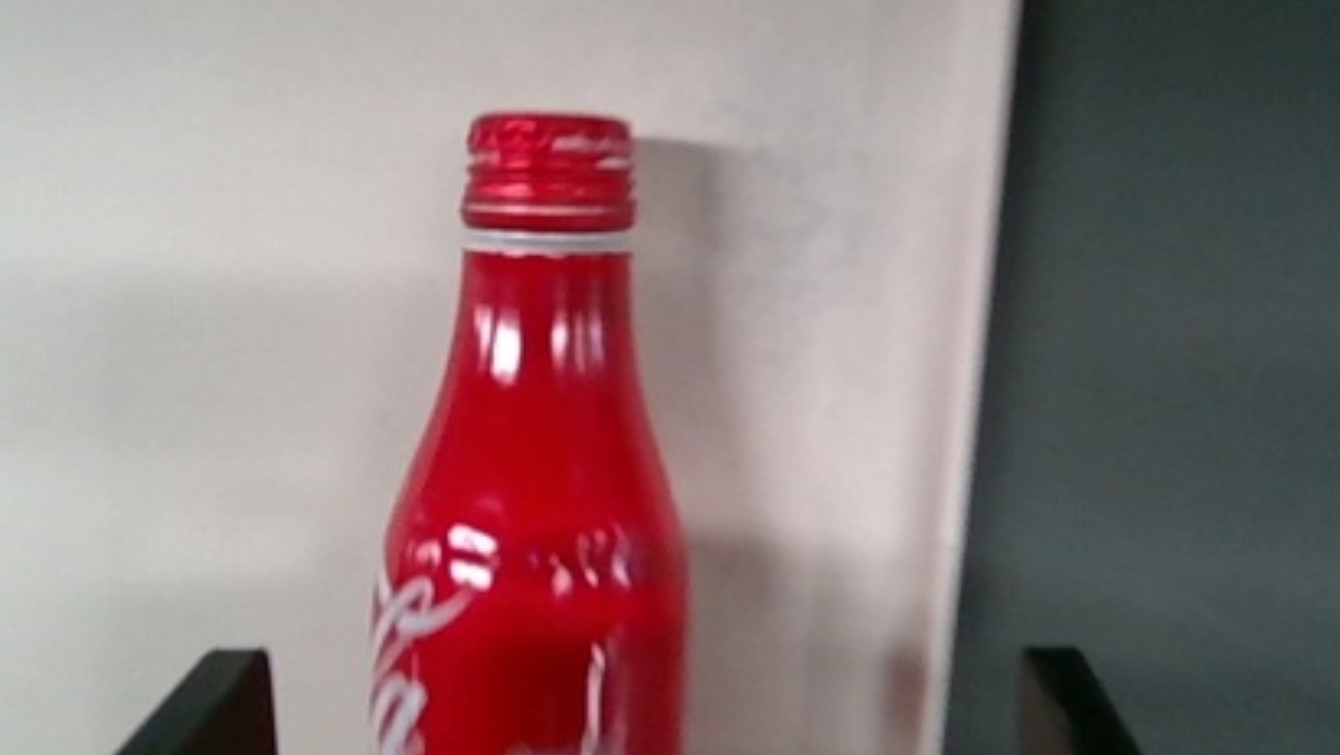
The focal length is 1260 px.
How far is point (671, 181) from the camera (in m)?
0.238
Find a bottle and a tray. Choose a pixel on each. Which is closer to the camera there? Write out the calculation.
Bottle: pixel (534, 570), depth: about 18.8 cm
Tray: pixel (44, 109), depth: about 25.4 cm
Compare the depths: 18.8 < 25.4
Closer: bottle
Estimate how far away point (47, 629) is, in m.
0.258
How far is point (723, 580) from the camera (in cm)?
23.9
